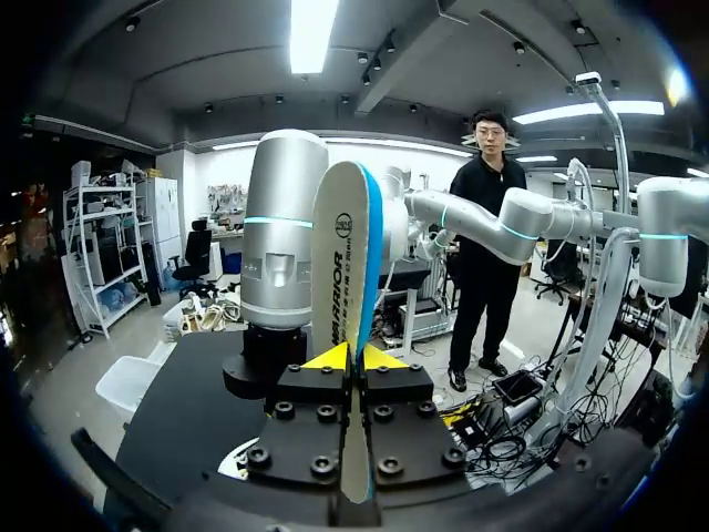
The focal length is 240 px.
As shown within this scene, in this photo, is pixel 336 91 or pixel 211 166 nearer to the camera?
pixel 336 91

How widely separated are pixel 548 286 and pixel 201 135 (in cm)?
666.8

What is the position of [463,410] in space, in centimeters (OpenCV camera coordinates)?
(63.3, 89.0, 107.2)

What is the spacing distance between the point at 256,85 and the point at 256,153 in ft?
13.589

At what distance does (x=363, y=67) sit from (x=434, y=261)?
3035 mm

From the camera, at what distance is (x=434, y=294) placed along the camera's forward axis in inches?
81.62

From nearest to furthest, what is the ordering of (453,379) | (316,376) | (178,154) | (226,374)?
(316,376)
(226,374)
(453,379)
(178,154)

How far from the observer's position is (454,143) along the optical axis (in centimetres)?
456.0

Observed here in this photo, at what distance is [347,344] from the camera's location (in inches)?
4.36

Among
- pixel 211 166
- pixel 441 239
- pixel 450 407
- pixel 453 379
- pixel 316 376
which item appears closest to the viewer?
pixel 316 376

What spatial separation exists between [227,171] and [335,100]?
262.7 centimetres

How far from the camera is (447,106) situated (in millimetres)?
3893

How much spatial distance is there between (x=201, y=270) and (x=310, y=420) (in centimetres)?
346.1

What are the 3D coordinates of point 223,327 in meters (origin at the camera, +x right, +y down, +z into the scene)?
(-0.830, 0.417, 1.245)

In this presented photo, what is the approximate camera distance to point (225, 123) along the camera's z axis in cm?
344.8

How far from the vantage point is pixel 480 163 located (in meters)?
0.999

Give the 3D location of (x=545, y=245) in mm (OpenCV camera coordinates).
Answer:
(3149, -251, 2964)

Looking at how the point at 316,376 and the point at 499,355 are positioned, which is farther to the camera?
the point at 499,355

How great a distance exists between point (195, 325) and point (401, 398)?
1.523 metres

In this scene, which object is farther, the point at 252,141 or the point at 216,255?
the point at 252,141

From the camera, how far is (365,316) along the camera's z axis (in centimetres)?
10.5

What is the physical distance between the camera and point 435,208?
0.639m

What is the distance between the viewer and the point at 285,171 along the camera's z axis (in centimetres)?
22.9
